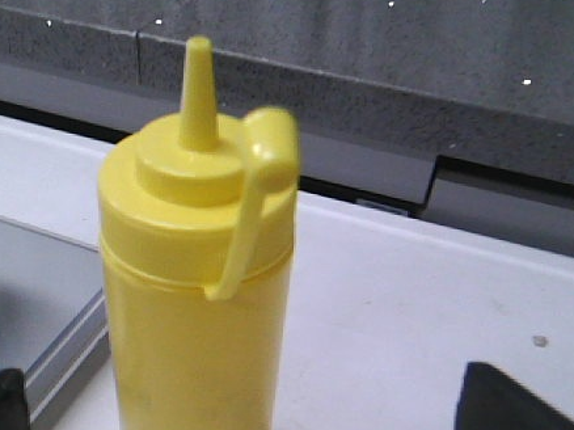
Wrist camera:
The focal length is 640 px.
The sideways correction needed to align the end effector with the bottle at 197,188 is 1.6 cm left.
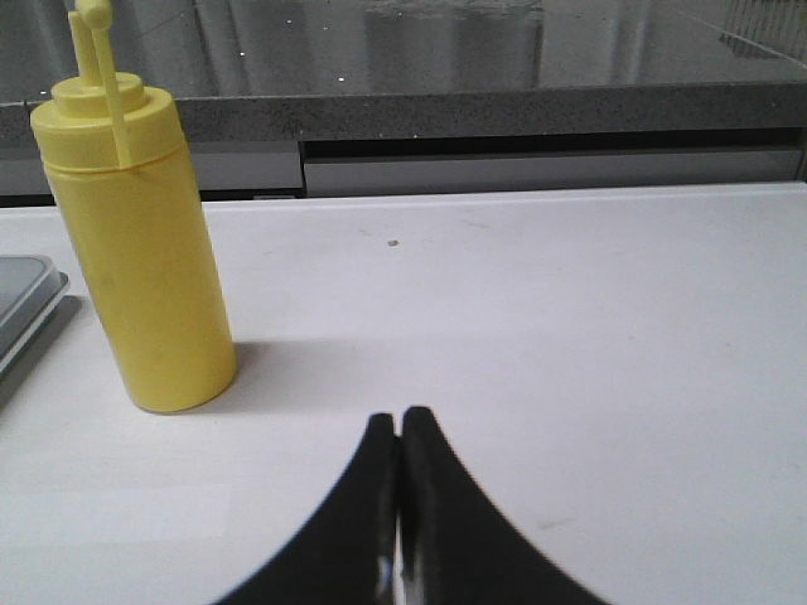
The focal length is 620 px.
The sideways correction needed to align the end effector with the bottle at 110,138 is 12.4 cm left.
